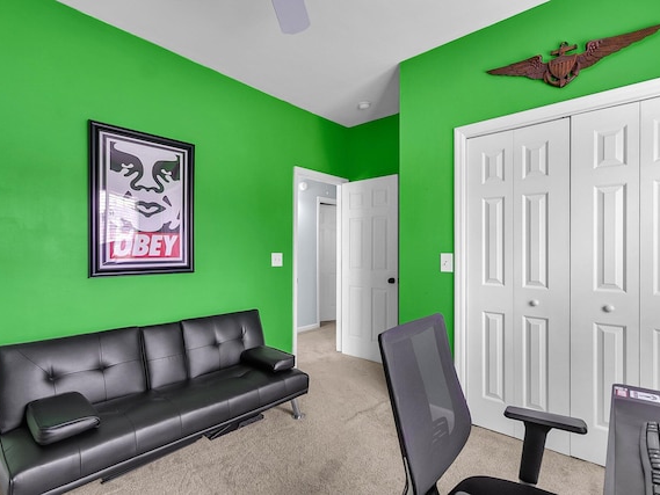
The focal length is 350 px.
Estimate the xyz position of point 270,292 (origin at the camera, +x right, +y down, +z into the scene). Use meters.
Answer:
(-0.59, 0.45, 3.45)

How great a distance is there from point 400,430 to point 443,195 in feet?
6.75

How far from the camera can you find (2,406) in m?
1.70

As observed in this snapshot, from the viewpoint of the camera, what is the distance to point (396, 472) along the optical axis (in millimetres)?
1950

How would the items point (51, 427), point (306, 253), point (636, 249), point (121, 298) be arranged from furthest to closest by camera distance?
point (306, 253) > point (121, 298) > point (636, 249) > point (51, 427)

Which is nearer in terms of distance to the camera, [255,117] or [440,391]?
[440,391]

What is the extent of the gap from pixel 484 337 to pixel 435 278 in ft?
1.74

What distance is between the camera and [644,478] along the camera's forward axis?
0.81 metres

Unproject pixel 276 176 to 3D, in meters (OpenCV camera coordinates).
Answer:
(-0.54, -0.72, 3.50)

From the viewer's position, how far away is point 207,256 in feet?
9.56

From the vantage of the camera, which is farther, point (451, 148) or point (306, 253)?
point (306, 253)

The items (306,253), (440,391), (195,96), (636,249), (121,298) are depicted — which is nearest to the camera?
(440,391)

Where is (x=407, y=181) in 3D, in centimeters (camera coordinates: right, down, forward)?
(63, -54, 287)

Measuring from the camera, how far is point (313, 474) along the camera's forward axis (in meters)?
1.92

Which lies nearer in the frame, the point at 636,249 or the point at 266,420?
the point at 636,249

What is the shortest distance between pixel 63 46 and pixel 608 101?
3276mm

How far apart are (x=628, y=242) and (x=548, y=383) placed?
3.13ft

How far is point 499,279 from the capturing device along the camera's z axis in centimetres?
241

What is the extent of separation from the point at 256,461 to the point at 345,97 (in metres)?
3.21

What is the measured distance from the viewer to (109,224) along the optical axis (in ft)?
7.58

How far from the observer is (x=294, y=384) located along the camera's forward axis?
246 centimetres

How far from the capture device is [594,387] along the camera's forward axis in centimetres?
206

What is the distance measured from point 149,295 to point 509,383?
103 inches
